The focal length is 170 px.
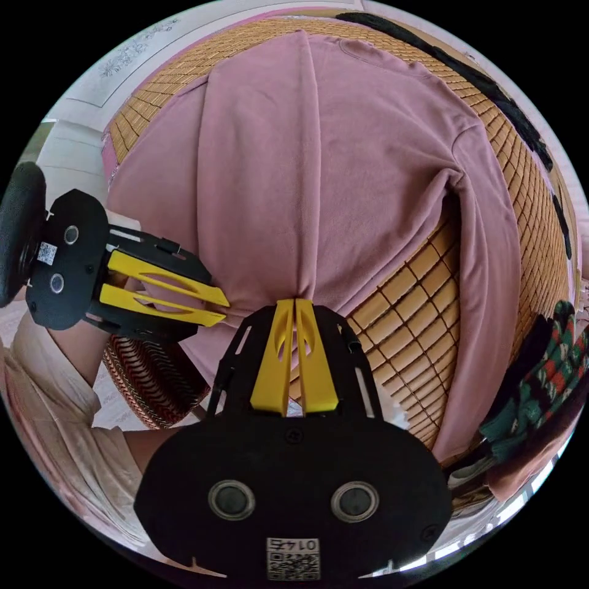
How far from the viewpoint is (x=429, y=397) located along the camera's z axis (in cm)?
17.6

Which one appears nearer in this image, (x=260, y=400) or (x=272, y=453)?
(x=272, y=453)

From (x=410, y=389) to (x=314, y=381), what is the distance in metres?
0.197

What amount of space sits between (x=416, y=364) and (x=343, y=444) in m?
0.189

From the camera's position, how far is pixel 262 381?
2.61 inches

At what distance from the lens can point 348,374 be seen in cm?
6.8

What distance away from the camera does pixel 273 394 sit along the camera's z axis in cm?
6.1

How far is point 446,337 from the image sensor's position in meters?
0.160

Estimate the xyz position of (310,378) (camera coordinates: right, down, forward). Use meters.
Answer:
(0.006, 0.032, 0.067)

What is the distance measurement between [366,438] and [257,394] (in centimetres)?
4.3

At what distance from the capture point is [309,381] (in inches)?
2.62

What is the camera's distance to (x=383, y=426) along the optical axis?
0.044 metres

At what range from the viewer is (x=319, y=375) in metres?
0.069

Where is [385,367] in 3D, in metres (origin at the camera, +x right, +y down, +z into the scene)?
(0.105, 0.077, 0.178)

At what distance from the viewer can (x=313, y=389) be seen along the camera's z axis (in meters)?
0.064

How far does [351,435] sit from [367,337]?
14.6 cm

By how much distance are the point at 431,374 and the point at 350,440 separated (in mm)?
210

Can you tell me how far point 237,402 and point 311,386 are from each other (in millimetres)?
30

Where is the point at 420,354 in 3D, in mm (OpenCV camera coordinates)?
(149, 63, 169)
